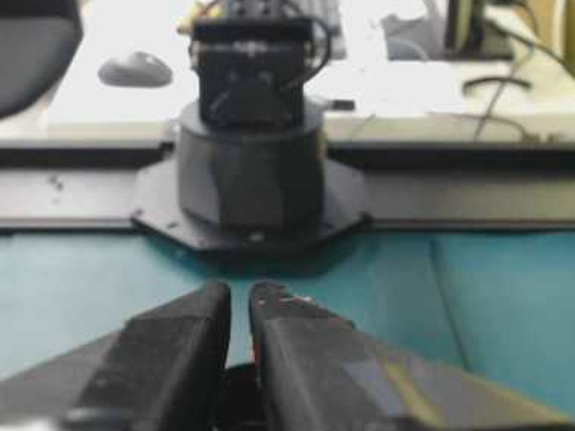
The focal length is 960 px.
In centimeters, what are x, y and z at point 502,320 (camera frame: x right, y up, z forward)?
(16.4, -8.0, 72.0)

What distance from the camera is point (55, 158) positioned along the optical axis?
39.72 inches

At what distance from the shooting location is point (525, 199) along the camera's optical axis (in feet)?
3.079

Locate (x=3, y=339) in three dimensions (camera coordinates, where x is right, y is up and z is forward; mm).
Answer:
(-207, -90, 686)

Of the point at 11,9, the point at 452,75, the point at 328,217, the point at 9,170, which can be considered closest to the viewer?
the point at 328,217

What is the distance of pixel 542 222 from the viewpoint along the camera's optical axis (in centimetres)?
87.8

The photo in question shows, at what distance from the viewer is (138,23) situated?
1665mm

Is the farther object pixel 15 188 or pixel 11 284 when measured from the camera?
pixel 15 188

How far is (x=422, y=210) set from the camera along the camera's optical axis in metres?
0.910

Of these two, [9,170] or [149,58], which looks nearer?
[9,170]

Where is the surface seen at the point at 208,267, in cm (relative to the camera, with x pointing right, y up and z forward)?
(-6.6, -4.4, 79.3)

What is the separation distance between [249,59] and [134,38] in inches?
35.09

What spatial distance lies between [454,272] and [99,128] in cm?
62.8

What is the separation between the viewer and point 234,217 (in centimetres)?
80.8

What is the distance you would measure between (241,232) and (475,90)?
2.069 ft

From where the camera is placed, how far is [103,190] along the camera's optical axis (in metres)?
0.947

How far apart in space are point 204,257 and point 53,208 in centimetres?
18.9

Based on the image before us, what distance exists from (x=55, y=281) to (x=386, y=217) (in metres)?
0.309

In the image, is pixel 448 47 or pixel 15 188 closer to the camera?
pixel 15 188

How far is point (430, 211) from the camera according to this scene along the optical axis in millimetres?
907

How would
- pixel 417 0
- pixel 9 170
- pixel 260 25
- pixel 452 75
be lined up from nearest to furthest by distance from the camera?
pixel 260 25 → pixel 9 170 → pixel 452 75 → pixel 417 0

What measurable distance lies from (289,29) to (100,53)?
2.794 ft

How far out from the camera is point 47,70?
7.668ft
